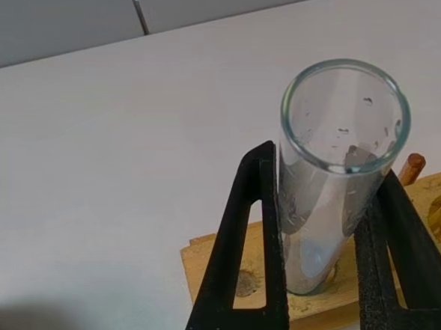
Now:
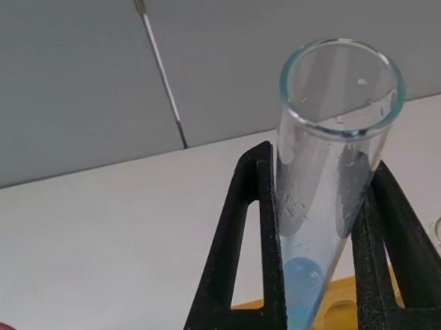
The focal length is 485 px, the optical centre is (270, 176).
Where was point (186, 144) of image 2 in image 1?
[146, 29]
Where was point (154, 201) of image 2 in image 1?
[106, 104]
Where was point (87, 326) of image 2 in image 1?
[17, 267]
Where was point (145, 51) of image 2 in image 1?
out of view
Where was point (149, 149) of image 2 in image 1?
[96, 37]
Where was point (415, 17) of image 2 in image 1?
out of view
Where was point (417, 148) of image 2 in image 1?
out of view
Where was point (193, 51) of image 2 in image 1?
out of view
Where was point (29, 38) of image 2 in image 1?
out of view
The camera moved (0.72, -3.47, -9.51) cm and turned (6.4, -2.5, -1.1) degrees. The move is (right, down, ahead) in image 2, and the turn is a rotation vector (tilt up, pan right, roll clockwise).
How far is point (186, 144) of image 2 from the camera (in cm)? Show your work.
In image 1: (146, 29)
Lens distortion: small
Without the rotation = (146, 29) rotated by (-6.4, 2.5, 1.1) degrees = (174, 86)
Disparity in y = 86 - 144 = -58 px
Pixels from centre = 86 - 176 = -90 px
Depth = (focal length * move down - pixels from centre * move ahead) / disparity = (485 * (-3.47) - (-90) * (-9.51)) / (-58) = (-1682.95 - 855.9) / (-58) = -2538.85 / (-58) = 43.8 cm
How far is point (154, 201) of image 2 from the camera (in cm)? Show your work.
In image 1: (106, 104)
Lens distortion: small
Without the rotation = (106, 104) rotated by (-6.4, 2.5, 1.1) degrees = (132, 156)
Disparity in y = 156 - 201 = -45 px
Pixels from centre = 156 - 176 = -20 px
Depth = (focal length * move down - pixels from centre * move ahead) / disparity = (485 * (-3.47) - (-20) * (-9.51)) / (-45) = (-1682.95 - 190.2) / (-45) = -1873.15 / (-45) = 41.6 cm
